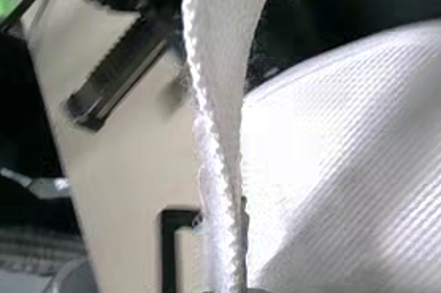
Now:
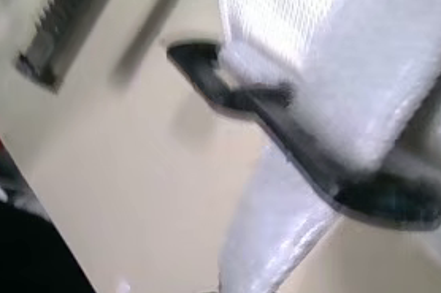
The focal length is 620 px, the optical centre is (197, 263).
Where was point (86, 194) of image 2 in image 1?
[111, 216]
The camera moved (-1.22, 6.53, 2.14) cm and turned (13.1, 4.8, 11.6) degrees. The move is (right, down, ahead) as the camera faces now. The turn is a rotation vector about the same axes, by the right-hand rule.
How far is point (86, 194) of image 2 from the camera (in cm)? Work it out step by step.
In image 1: (111, 216)
Lens distortion: small
Without the rotation = (111, 216) rotated by (-13.1, -4.8, -11.6) degrees = (63, 382)
Parallax in y = 382 - 194 = 188 px
Pixels from centre = 382 - 263 = 119 px
Depth = (focal length · move down - pixels from centre · move ahead) / parallax = (620 · 6.53 - 119 · 2.14) / 188 = (4048.6 - 254.66) / 188 = 3793.94 / 188 = 20.2 cm
